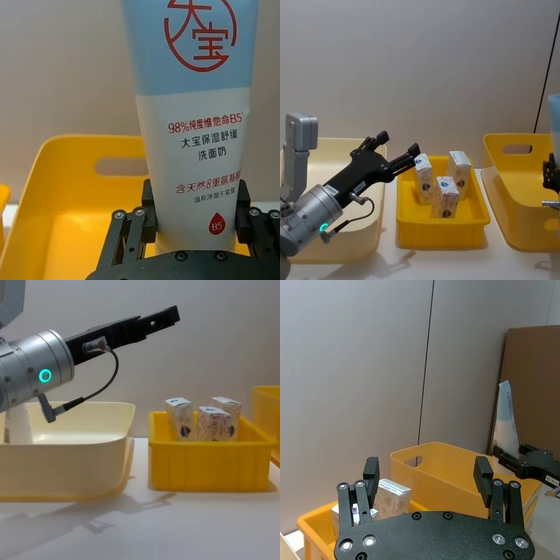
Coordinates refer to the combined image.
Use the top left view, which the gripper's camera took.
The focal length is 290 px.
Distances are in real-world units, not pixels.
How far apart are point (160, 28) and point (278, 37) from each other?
1.042 ft

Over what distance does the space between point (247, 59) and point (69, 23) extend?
264 millimetres

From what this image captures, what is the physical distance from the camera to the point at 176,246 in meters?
0.154

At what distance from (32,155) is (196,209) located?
315 mm

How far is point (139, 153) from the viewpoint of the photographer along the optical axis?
1.309 ft

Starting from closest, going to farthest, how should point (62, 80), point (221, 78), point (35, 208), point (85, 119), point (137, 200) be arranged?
point (221, 78) → point (35, 208) → point (62, 80) → point (85, 119) → point (137, 200)

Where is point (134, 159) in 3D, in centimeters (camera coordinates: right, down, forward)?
(-0.7, 2.8, 42.6)

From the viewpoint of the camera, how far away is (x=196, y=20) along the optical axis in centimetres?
12.8

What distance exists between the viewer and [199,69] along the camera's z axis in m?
0.134

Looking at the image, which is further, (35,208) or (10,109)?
(10,109)

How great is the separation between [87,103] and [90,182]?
0.104 m

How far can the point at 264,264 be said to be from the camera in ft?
0.372

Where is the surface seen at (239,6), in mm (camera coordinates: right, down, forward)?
(47, -64, 132)

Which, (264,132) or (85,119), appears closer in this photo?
(85,119)

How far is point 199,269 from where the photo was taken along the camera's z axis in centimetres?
11.5

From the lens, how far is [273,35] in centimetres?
37.0

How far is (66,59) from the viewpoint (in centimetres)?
36.1
